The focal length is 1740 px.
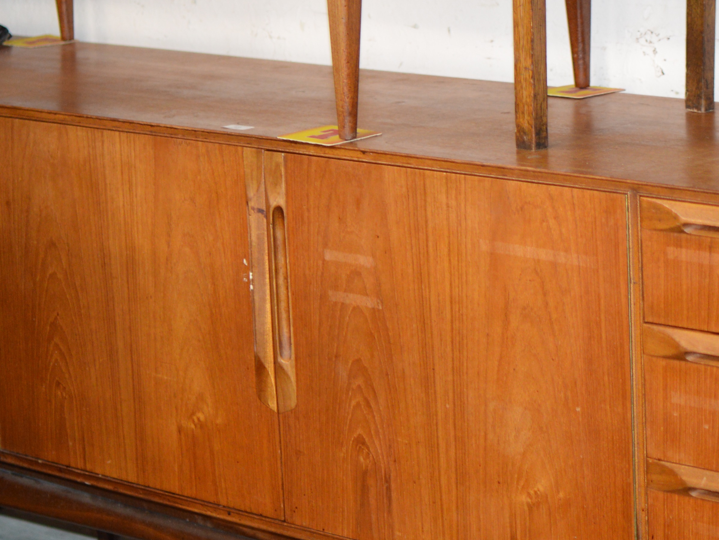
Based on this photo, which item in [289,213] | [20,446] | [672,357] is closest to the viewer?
[672,357]

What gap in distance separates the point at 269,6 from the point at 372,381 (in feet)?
3.41

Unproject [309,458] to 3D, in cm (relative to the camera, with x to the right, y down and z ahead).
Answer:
(-7, 27, 251)

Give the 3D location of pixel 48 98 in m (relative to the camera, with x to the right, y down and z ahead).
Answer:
(-0.49, -0.27, 2.84)

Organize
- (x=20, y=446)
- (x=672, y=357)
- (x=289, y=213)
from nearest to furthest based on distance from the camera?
(x=672, y=357) → (x=289, y=213) → (x=20, y=446)

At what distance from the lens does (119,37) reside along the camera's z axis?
137 inches

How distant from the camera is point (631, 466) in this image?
214 centimetres

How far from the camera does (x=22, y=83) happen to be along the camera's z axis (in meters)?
3.02

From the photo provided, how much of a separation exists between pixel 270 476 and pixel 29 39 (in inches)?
53.2

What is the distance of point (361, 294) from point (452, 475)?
0.91ft

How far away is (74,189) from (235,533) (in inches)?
22.9

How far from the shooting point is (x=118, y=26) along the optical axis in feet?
11.4

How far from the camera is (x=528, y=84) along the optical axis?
2294 mm

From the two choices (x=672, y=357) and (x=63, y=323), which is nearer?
(x=672, y=357)

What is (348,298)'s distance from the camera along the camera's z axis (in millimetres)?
2411

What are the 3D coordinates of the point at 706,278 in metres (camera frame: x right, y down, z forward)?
(0.40, 0.01, 2.01)

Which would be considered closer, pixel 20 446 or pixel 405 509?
pixel 405 509

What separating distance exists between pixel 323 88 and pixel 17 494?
86cm

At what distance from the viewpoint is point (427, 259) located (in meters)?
2.31

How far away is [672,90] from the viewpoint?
2.69 metres

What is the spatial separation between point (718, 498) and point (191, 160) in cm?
93

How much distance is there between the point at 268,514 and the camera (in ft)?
8.50
